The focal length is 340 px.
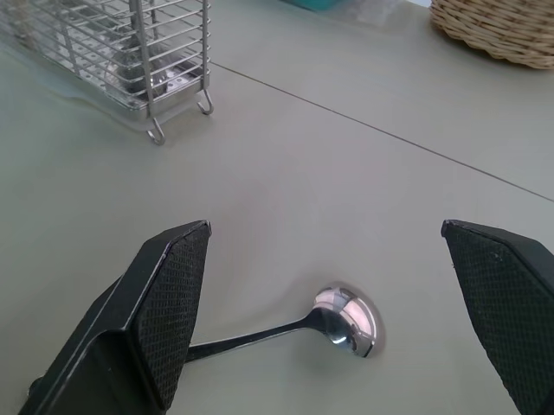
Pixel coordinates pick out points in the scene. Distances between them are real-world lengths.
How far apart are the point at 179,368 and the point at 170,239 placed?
29mm

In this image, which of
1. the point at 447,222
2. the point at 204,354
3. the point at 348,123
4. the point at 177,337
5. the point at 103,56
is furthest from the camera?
the point at 348,123

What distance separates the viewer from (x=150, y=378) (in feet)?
0.204

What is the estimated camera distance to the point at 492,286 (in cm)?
7.8

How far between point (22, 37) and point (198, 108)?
0.460ft

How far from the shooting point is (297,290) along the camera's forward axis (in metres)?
0.192

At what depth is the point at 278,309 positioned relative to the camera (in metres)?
0.183

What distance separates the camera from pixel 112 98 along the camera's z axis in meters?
0.247

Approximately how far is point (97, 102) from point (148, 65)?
0.059 meters

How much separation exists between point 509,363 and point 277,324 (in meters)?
0.120

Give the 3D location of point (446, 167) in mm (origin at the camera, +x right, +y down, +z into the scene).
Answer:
(149, -35, 295)

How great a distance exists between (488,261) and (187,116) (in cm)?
26.0

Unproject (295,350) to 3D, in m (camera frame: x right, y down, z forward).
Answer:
(0.011, 0.071, 0.170)

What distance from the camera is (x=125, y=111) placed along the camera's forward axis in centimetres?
24.5

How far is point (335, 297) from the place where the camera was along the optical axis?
186 millimetres

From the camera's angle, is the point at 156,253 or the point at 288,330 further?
the point at 288,330

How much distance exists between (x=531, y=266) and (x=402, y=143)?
258 mm

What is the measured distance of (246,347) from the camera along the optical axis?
166mm

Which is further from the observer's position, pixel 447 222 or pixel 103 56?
pixel 103 56

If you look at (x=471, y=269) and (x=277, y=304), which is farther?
(x=277, y=304)

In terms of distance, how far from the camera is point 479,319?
8.4cm

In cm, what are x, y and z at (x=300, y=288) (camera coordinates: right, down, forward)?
(1.5, 4.6, 19.3)

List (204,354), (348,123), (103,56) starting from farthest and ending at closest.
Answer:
1. (348,123)
2. (103,56)
3. (204,354)
